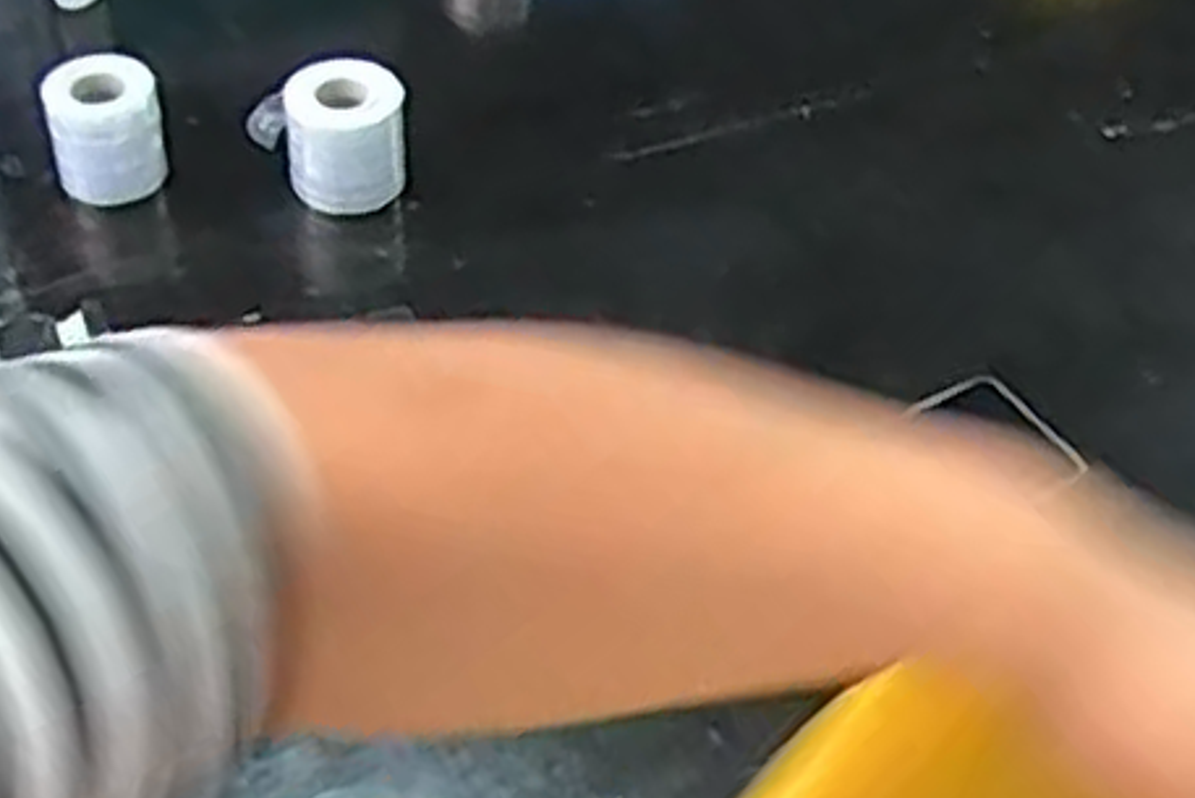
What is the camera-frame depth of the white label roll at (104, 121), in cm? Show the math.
Edge pixels: (103, 52), (103, 209)
True size across the view ≈ 8.9 cm
Size in pixels = 209 - 52 = 157 px
Focal length ≈ 1510 px
Depth = focal length · true size / size in pixels = 1510 · 8.9 / 157 = 85.6 cm
